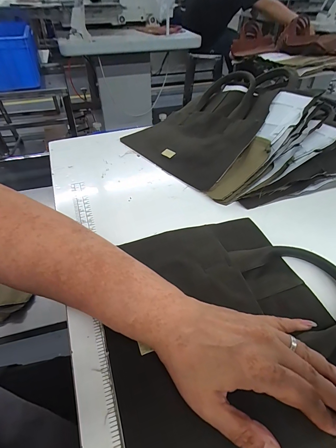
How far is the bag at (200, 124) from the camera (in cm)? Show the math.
Edge pixels: (149, 161), (296, 73)
Physical span ≈ 33.3 cm
Apparent span = √((296 - 149)² + (161 - 73)²) = 171 px
Focal length ≈ 270 px
Depth = focal length × physical span / apparent span = 270 × 33.3 / 171 = 52.6 cm
